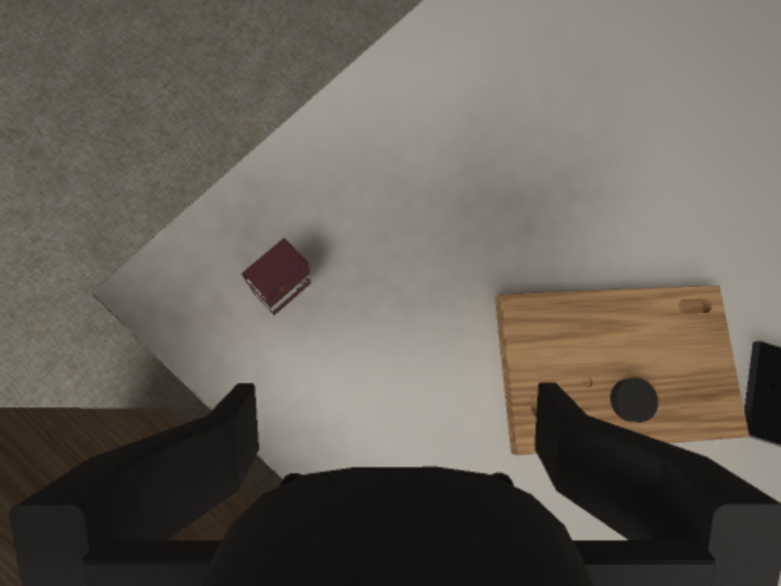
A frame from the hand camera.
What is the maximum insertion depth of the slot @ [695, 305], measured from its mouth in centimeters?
1.2 cm
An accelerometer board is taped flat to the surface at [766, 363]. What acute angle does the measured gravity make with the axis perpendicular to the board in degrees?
1 deg
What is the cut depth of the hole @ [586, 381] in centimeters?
0.4 cm
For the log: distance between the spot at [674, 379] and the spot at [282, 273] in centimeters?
36.3 cm
